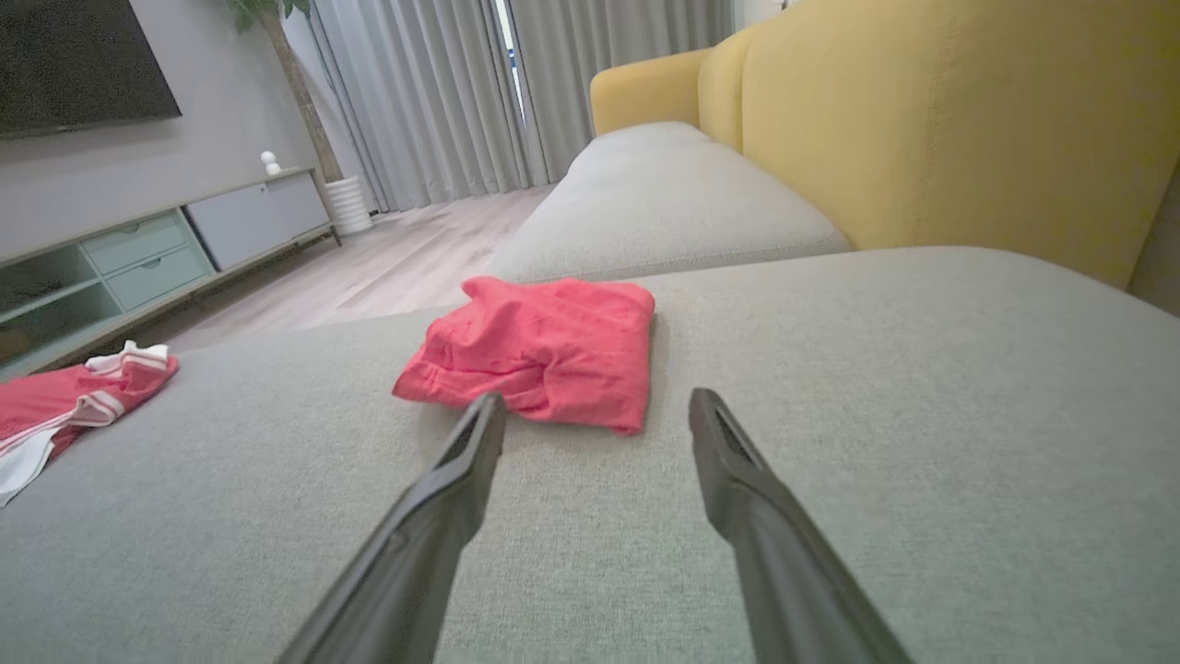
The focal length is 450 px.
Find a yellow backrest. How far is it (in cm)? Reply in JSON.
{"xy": [964, 121], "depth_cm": 47.1}
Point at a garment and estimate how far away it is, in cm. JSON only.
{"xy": [547, 342], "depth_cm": 25.0}
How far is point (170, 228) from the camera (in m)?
1.89
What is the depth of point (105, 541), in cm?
25.9
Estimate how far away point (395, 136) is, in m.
3.56
